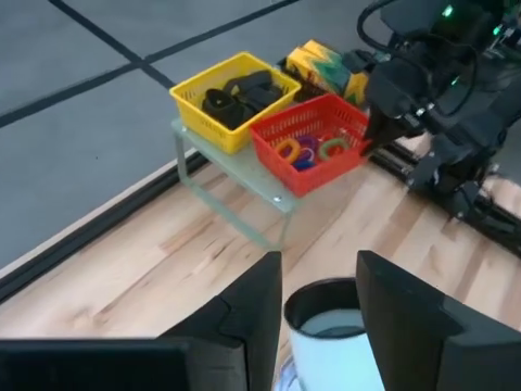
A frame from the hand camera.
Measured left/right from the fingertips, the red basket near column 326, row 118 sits 1.5 inches right.
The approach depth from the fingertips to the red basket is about 16.6 inches.
